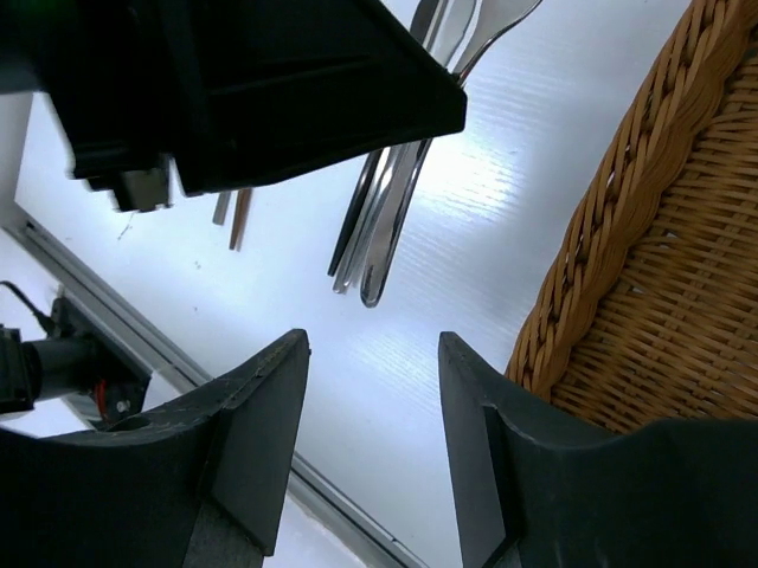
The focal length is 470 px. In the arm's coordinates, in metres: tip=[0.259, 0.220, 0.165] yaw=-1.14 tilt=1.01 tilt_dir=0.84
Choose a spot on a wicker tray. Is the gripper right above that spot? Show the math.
Wicker tray: pixel (637, 336)
Going straight down, the gripper lands at: (514, 317)
Error right in the picture: about 0.065 m
Error up in the picture: about -0.007 m
Picture right, in the arm's axes = (cos(yaw), sin(yaw)) = (cos(-1.14), sin(-1.14)) = (0.418, -0.909)
Picture up, in the arm's axes = (-sin(yaw), cos(yaw)) = (0.909, 0.418)
Move = error right * picture right + error up * picture up = 0.065 * (0.418, -0.909) + (-0.007) * (0.909, 0.418) = (0.021, -0.062) m
New position = tip + move = (0.259, 0.220) + (0.021, -0.062) = (0.280, 0.158) m
Length of the move = sqrt(0.021^2 + (-0.062)^2) = 0.065 m
Lined up (within 0.02 m)? 0.065 >= 0.02, so no
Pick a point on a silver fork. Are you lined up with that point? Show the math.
Silver fork: pixel (393, 210)
Going straight down, the gripper lands at: (514, 317)
Error right in the picture: about -0.007 m
Error up in the picture: about 0.046 m
Picture right, in the arm's axes = (cos(yaw), sin(yaw)) = (cos(-1.14), sin(-1.14)) = (0.418, -0.909)
Picture up, in the arm's axes = (-sin(yaw), cos(yaw)) = (0.909, 0.418)
Move = error right * picture right + error up * picture up = -0.007 * (0.418, -0.909) + 0.046 * (0.909, 0.418) = (0.039, 0.026) m
New position = tip + move = (0.259, 0.220) + (0.039, 0.026) = (0.298, 0.246) m
Length of the move = sqrt(0.039^2 + 0.026^2) = 0.047 m
Lined up (within 0.02 m)? 0.047 >= 0.02, so no
